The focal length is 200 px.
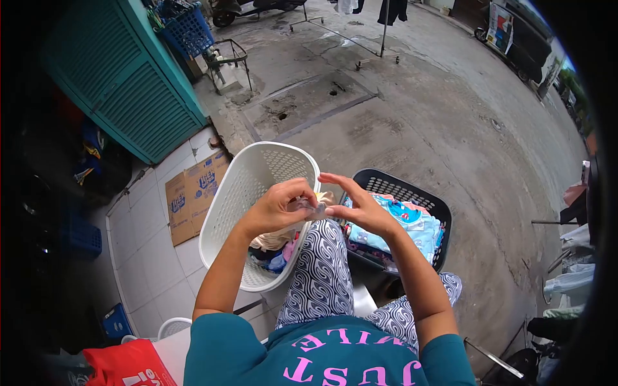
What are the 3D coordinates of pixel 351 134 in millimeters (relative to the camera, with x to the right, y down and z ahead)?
(332, -449, 1241)

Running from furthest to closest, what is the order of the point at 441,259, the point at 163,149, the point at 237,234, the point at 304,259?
the point at 163,149
the point at 441,259
the point at 304,259
the point at 237,234

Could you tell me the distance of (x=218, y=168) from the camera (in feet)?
3.918

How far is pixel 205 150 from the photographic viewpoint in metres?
1.273

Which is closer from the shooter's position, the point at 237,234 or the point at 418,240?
the point at 237,234

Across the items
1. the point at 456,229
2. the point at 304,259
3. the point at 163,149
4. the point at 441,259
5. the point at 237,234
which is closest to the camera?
the point at 237,234

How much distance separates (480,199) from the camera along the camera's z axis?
0.979m

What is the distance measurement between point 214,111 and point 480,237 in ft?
6.790

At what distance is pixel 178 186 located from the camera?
3.928 ft

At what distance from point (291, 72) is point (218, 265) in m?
1.822

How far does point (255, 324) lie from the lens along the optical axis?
83.8 cm

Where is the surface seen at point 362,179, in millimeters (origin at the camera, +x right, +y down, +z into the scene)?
(232, -82, 731)

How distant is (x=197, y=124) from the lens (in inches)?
49.03

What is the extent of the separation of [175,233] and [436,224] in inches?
54.11

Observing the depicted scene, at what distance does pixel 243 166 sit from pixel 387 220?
20.72 inches

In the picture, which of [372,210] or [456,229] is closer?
[372,210]

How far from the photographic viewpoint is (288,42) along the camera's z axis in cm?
186.3

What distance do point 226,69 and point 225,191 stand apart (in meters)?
1.448

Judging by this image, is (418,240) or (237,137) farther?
(237,137)

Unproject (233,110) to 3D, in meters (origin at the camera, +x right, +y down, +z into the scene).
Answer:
(-0.524, -0.705, 1.357)

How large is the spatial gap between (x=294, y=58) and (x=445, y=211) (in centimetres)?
195.8

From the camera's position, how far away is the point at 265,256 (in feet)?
2.683

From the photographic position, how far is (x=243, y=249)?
0.300 meters
